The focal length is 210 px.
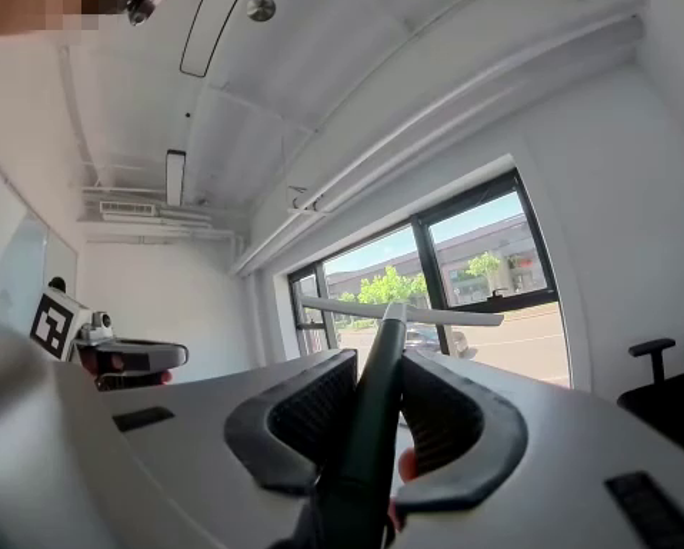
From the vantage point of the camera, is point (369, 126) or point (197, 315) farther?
point (197, 315)

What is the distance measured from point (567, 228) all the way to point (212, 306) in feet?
15.82

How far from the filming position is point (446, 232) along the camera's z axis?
1.65m

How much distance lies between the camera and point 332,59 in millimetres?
1410

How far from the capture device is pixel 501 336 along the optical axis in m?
1.36

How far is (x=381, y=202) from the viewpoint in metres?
1.73

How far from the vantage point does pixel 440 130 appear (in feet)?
3.28

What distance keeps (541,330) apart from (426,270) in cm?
102.1

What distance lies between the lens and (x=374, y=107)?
152.8cm

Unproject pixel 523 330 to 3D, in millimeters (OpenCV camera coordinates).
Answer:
(1289, 460, 1236)

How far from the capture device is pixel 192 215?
3.46 m

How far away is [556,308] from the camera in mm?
1048

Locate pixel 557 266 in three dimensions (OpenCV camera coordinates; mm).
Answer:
(1131, -3, 810)

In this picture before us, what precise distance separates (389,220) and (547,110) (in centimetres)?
146.5

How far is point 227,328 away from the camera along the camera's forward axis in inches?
155.39

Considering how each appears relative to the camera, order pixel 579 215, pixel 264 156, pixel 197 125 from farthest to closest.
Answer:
pixel 264 156, pixel 197 125, pixel 579 215

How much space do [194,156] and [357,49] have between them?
2447 mm

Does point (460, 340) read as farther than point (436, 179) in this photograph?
Yes

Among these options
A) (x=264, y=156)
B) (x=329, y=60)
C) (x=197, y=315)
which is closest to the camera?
(x=329, y=60)

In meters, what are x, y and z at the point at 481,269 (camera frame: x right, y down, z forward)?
(1.072, -0.014, 1.452)

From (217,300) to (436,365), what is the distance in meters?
4.55

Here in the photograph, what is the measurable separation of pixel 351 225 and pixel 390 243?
44.9 cm
